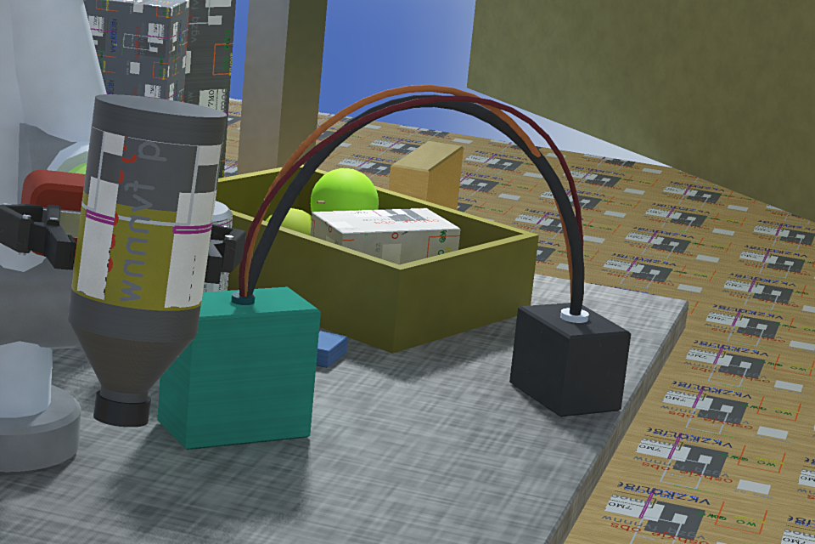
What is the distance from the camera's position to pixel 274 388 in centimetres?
140.2

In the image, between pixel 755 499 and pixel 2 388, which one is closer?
pixel 2 388

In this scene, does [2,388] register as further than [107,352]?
Yes

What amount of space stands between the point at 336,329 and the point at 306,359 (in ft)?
0.865

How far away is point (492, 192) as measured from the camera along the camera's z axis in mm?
5671

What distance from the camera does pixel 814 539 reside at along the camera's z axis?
11.235 feet

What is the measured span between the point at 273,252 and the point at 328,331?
0.091 metres

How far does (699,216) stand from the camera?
5631 millimetres

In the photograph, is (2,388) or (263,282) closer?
(2,388)

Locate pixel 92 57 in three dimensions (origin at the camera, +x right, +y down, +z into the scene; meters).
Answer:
(-0.209, -0.142, 1.268)

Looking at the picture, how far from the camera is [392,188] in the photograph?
4.294 m

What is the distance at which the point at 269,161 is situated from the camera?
11.660 ft

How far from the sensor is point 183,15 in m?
1.613

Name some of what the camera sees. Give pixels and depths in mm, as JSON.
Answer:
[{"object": "block", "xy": [330, 348], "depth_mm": 1583}]

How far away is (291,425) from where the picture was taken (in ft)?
4.653

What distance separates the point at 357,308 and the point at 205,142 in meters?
0.664

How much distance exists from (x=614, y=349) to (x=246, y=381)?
314 mm

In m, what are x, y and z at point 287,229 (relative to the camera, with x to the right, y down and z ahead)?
(-0.107, -0.037, 1.698)
